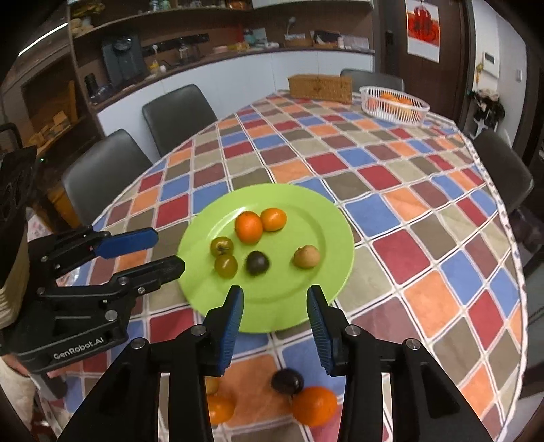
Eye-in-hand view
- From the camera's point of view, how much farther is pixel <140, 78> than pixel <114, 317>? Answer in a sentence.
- Depth-wise, pixel <140, 78> exceeds pixel <114, 317> by 77.9 centimetres.
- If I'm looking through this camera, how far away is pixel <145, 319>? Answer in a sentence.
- Along the camera's viewing axis, pixel <145, 319> is 21.6 centimetres out.
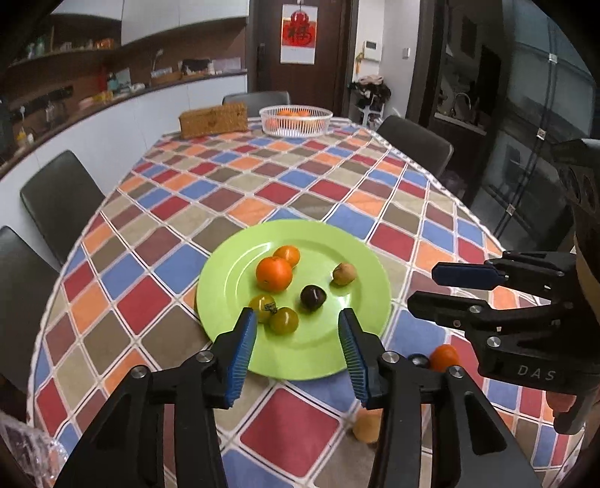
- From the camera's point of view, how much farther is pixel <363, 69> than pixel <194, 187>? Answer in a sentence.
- Depth-wise, pixel <363, 69> exceeds pixel <194, 187> by 116.6 centimetres.
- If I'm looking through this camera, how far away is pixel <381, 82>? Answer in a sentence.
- Along the camera's viewing axis, pixel <381, 82> is 156.7 centimetres out.
